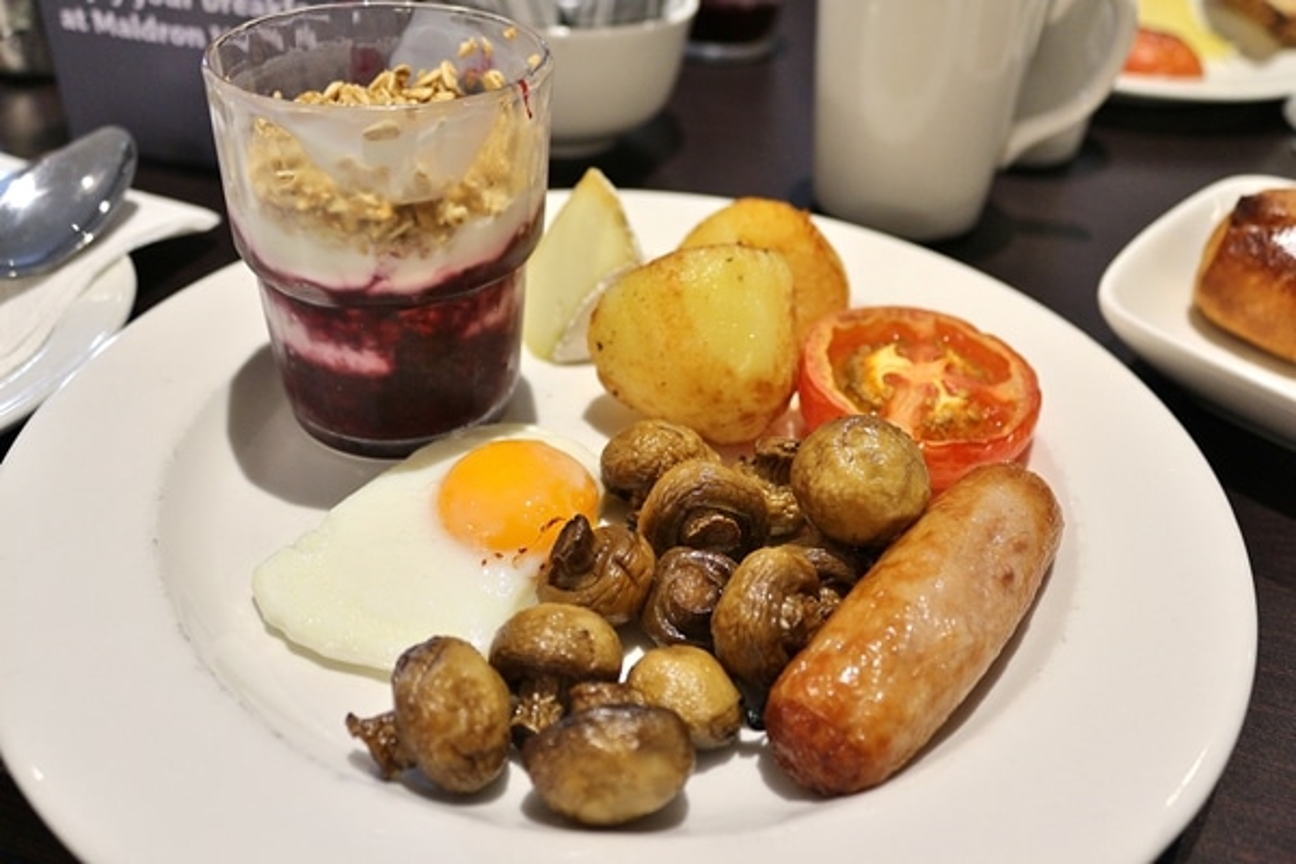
The roast potato @ (x=700, y=340) or the button mushroom @ (x=610, y=763), farther from camera?
A: the button mushroom
B: the roast potato
B
Based on this photo, what's the distance between the fried egg @ (x=430, y=547) and the grilled sausage @ (x=916, y=631)?
A: 0.541 m
B: 0.249 m
C: 0.115 m
C
What's the physical length of the egg yolk @ (x=515, y=495)?
A: 0.037 m
B: 0.021 m
A
